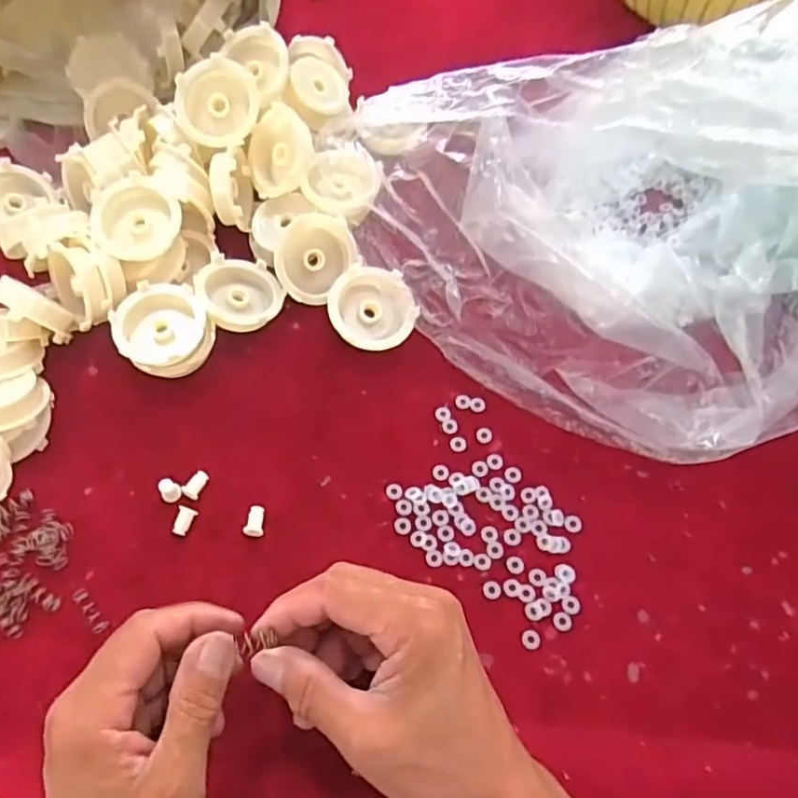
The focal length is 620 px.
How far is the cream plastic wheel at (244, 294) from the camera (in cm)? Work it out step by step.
Edge pixels: (214, 256), (268, 323)
True size: about 5.8 cm
Size in the image = sqrt((268 - 214)^2 + (323 - 256)^2) = 86 px
Distance = focal length * true size / size in the image = 620 * 5.8 / 86 = 41.8 cm
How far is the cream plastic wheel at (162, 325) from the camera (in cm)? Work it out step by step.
Edge pixels: (111, 330), (215, 330)
True size: about 7.0 cm
Size in the image = 215 - 111 = 104 px
Distance = focal length * true size / size in the image = 620 * 7.0 / 104 = 41.7 cm
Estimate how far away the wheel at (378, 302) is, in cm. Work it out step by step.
Edge pixels: (327, 308), (419, 308)
True size: about 6.2 cm
Size in the image = 419 - 327 = 92 px
Distance = focal length * true size / size in the image = 620 * 6.2 / 92 = 41.8 cm
